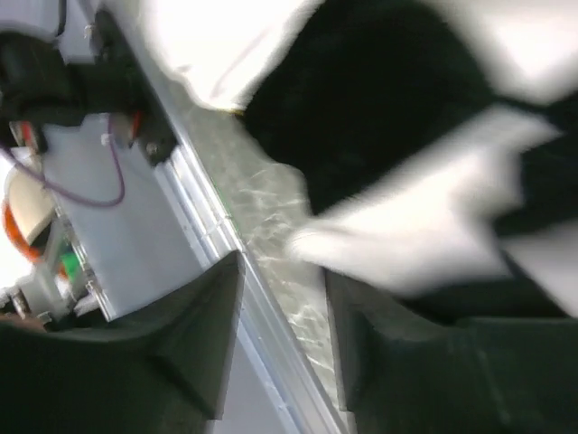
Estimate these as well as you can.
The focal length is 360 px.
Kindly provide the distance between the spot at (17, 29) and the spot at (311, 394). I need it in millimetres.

Roughly 460 mm.

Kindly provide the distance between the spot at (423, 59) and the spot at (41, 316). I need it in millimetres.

Roughly 1118 mm.

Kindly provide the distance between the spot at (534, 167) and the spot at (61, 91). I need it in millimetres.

Roughly 403 mm.

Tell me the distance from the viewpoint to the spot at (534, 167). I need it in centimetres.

Roughly 18.4 cm.

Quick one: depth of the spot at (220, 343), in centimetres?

Roughly 10.2 cm.

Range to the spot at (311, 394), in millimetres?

Roughly 373 mm.

